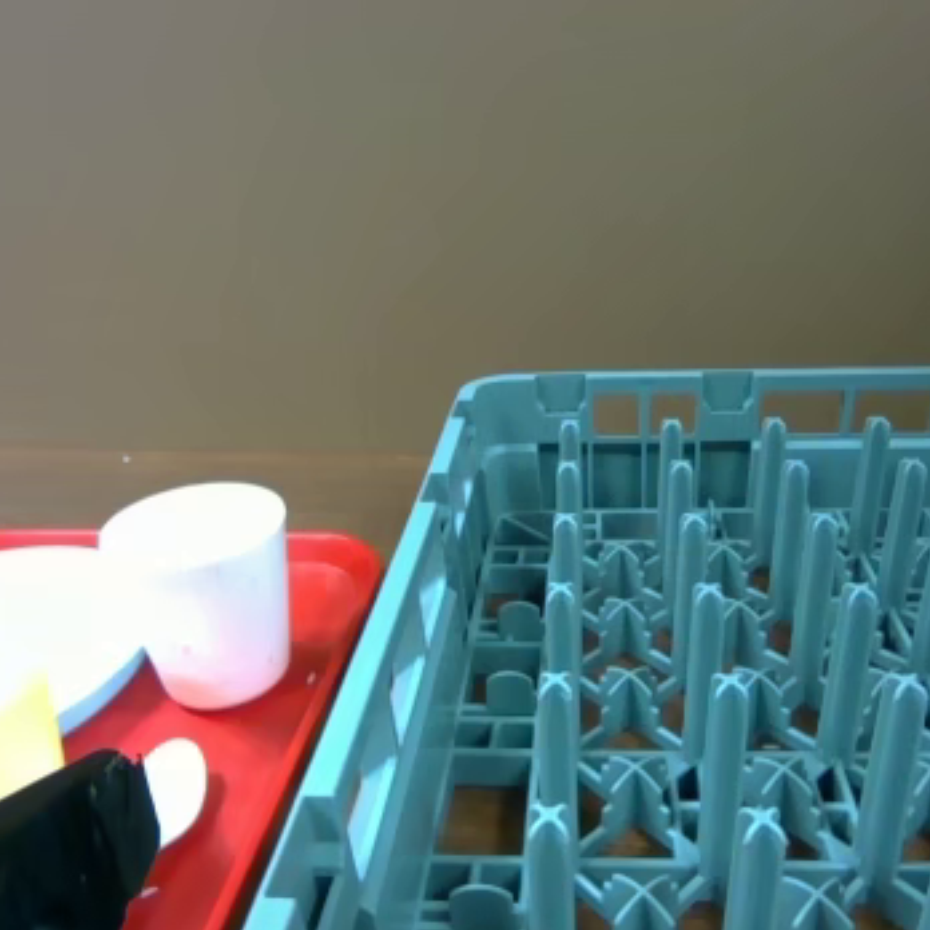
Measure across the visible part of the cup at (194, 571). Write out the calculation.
Physical size ≈ 9.8 cm
Edge pixels: (190, 487), (201, 709)
Apparent size = √((201 − 190)² + (709 − 487)²) = 222 px
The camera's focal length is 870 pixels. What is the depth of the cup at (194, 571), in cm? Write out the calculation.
Distance from the camera = focal length × physical size ÷ apparent size = 870 × 9.8 ÷ 222 = 38.4 cm
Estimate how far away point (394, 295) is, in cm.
61.3
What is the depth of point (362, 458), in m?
0.648
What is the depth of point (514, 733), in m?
0.357
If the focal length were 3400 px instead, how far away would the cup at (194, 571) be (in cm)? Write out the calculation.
Distance from the camera = focal length × physical size ÷ apparent size = 3400 × 9.8 ÷ 222 = 150.1 cm
